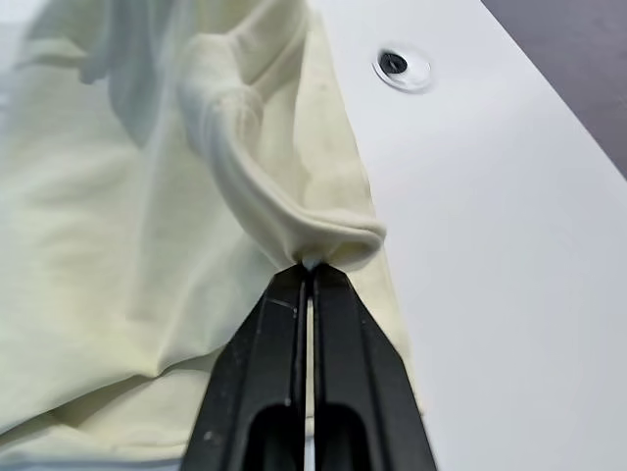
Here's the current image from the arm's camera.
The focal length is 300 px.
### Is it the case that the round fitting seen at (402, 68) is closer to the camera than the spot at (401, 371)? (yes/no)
No

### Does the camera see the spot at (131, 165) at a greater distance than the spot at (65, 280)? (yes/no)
Yes

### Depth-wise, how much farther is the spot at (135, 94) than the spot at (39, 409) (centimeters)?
6.3 cm

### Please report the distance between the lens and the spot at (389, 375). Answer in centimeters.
6.0 cm

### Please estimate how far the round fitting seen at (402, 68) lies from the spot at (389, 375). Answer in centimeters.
27.6 cm

